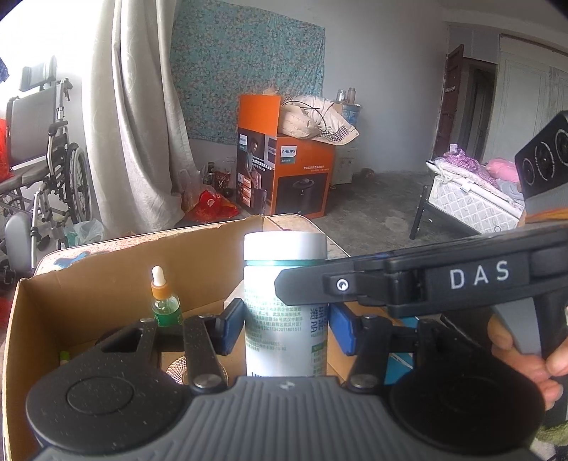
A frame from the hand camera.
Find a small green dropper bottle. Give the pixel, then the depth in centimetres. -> [164, 301], 25.2 cm
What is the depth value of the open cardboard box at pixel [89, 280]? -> The depth is 22.2 cm.
